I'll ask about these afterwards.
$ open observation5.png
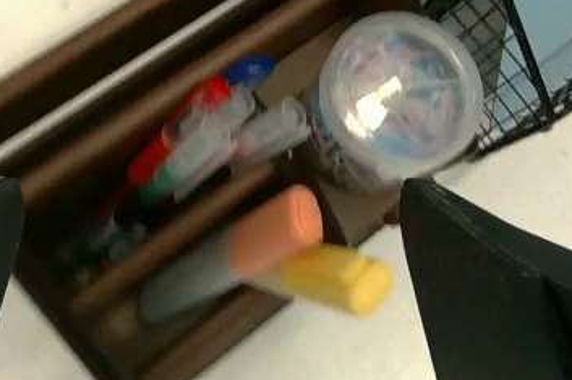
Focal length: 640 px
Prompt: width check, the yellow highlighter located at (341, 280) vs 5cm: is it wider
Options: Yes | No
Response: No

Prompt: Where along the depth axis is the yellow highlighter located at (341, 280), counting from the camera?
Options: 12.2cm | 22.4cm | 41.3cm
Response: 22.4cm

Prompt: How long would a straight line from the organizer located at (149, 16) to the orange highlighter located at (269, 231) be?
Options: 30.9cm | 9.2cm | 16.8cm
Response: 9.2cm

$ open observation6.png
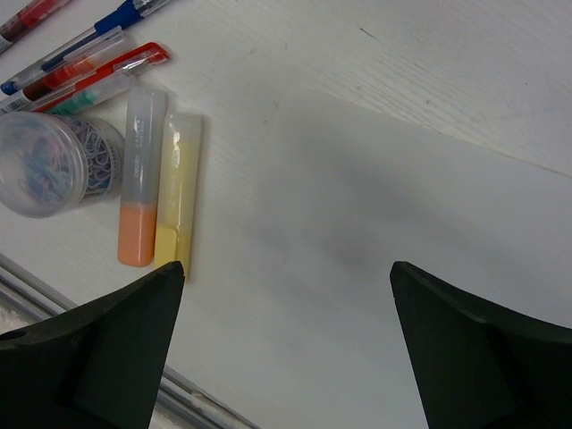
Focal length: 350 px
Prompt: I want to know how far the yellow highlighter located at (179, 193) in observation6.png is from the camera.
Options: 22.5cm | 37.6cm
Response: 22.5cm

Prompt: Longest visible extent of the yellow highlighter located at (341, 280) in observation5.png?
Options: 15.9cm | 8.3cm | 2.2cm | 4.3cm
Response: 4.3cm

